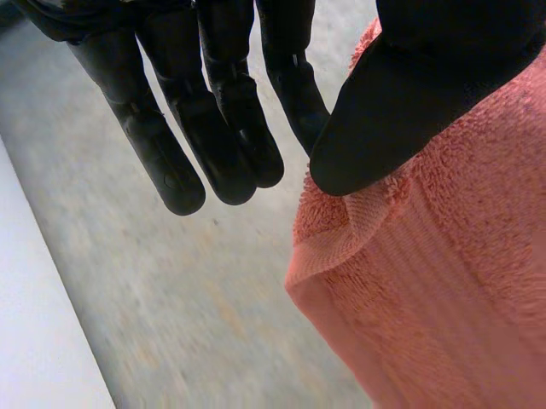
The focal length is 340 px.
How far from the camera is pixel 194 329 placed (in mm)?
538

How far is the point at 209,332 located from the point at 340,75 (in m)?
0.556

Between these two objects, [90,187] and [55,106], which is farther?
[55,106]

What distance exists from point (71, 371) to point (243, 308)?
0.276m

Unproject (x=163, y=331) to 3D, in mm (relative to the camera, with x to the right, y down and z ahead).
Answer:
(-181, 204, 545)

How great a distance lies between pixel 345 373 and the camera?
469 millimetres

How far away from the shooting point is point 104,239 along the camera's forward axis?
64.2 centimetres

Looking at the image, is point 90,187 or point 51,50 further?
point 51,50

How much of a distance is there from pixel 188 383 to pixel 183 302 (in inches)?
4.84

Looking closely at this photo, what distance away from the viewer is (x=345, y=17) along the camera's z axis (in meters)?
0.744

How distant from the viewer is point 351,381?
0.463m

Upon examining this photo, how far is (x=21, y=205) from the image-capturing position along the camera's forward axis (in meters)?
0.689

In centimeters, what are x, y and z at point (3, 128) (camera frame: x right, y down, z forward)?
(-67.5, -19.8, 83.0)

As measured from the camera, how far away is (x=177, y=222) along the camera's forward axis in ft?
2.052

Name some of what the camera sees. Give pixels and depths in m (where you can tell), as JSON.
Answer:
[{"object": "grey floor", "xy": [188, 308], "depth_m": 0.554}, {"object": "orange terry towel", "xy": [444, 298]}]

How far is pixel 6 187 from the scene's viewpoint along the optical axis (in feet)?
2.291

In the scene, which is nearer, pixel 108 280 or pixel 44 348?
pixel 44 348

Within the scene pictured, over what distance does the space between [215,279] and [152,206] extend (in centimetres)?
20.4
